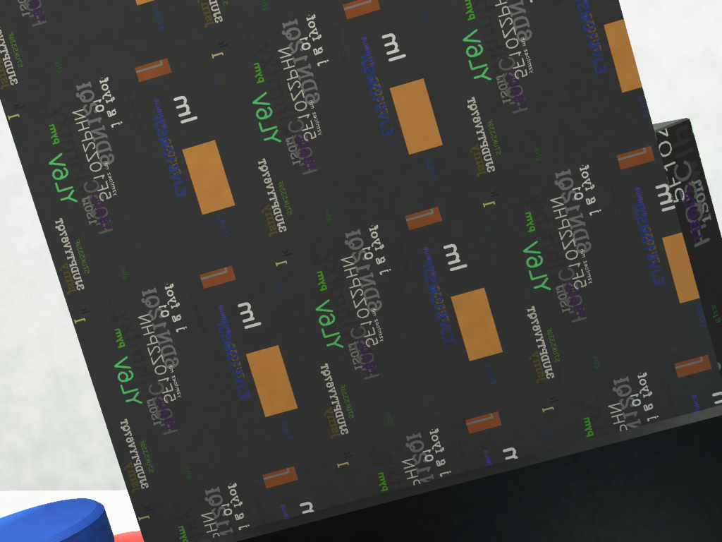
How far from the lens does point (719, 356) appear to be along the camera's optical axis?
65.0cm

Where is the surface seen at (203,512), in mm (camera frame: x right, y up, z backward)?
(-52, -79, -546)

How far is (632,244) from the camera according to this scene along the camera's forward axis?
52.1 cm

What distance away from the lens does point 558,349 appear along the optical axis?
20.79 inches

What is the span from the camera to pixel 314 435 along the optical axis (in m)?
0.539

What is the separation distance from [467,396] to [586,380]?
38 millimetres

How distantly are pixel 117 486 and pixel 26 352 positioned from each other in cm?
33.3

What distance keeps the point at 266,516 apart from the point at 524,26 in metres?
0.178

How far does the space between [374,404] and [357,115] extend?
9.2cm

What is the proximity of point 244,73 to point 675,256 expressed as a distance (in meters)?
0.146

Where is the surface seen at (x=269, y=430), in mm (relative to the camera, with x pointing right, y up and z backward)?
(-30, -52, -540)

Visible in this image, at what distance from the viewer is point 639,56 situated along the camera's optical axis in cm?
333.9

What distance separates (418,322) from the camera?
53.0cm

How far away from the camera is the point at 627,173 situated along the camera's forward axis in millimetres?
518

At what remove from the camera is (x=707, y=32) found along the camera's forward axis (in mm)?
3335

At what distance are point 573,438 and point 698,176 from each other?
0.161 metres

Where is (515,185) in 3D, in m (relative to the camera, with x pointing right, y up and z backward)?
(0.048, 0.026, -0.521)

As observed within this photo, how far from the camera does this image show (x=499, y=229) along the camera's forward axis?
523 mm
